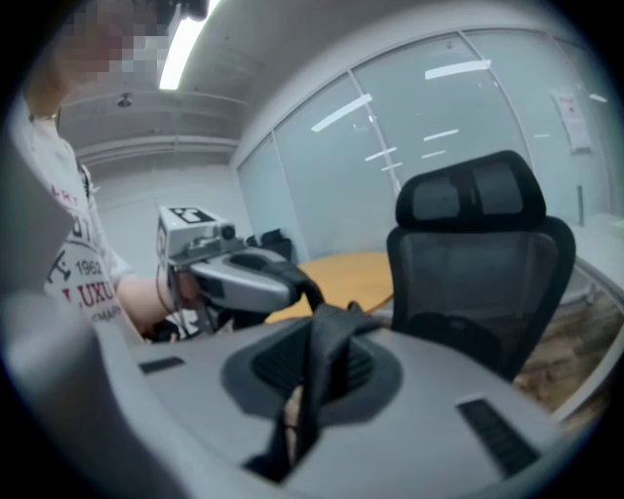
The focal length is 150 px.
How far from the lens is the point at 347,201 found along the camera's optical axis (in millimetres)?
1211

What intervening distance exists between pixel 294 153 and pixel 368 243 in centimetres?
117.6

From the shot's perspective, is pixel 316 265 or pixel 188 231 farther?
pixel 316 265

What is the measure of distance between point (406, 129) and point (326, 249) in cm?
123.9

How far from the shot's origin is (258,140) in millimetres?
1642

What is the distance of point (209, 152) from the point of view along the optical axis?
2.033 m

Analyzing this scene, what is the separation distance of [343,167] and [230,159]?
7.303ft

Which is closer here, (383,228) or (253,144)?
(383,228)

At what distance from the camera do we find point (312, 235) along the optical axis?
1554mm

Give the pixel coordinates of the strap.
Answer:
(327, 370)

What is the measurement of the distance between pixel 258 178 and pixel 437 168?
6.491 feet

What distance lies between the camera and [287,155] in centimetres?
146.2

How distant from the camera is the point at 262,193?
1.879 m

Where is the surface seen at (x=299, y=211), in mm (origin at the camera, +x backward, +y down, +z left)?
(-1566, -393, 152)

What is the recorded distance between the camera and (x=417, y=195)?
0.328m

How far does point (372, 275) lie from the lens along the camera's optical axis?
738mm

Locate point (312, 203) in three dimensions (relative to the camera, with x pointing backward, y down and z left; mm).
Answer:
(-1441, -441, 13)
